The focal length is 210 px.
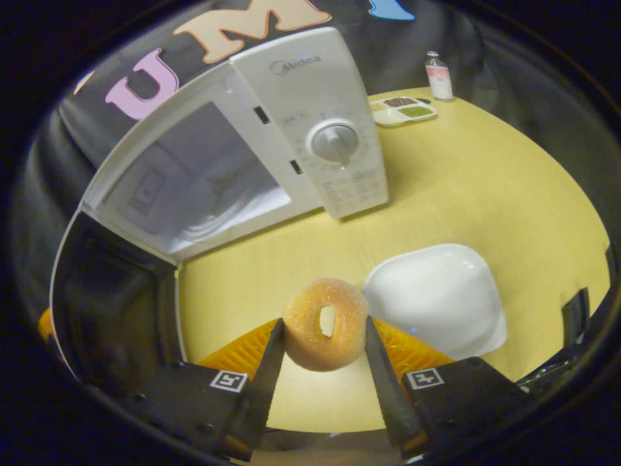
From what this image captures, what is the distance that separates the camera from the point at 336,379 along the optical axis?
0.174m

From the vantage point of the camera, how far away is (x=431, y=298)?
0.186m

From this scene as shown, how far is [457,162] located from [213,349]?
1.711 feet

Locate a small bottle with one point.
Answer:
(439, 76)

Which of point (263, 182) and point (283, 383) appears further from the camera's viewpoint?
point (263, 182)

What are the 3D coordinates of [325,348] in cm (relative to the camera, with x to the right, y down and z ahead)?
(0.8, 8.6, 11.5)

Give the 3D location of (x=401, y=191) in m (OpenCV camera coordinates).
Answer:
(0.131, -0.069, 0.274)

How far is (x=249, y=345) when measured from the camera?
9.7cm

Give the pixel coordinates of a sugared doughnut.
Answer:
(325, 323)

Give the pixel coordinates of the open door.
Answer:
[108,305]

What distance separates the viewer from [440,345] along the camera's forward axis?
15.3 centimetres

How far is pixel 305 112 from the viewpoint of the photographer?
14.1 cm

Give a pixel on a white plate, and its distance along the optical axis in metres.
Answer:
[435,298], 0.184 metres

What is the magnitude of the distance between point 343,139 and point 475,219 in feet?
0.678

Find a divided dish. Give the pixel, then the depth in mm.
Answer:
[402, 110], 366 mm

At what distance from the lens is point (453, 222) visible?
219 millimetres

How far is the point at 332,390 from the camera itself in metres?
0.167

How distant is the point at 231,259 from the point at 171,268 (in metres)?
0.152

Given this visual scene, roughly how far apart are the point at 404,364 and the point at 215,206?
0.344 m

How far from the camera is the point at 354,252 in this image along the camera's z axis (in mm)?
254

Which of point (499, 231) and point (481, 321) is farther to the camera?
point (499, 231)

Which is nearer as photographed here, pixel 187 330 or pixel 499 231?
pixel 499 231
